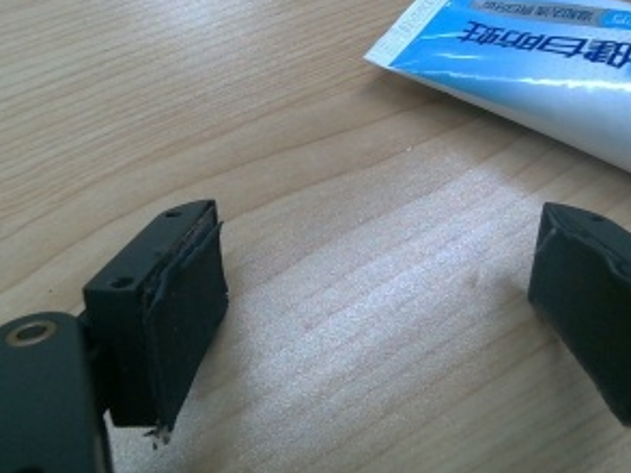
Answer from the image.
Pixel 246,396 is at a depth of 0.098m.
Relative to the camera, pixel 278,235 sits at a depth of 0.114m.
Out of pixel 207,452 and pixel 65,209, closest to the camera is pixel 207,452.
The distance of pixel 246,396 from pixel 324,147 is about 0.065m.
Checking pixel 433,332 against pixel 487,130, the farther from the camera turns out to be pixel 487,130.
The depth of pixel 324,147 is 0.125m.
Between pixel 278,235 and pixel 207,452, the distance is 0.049m.
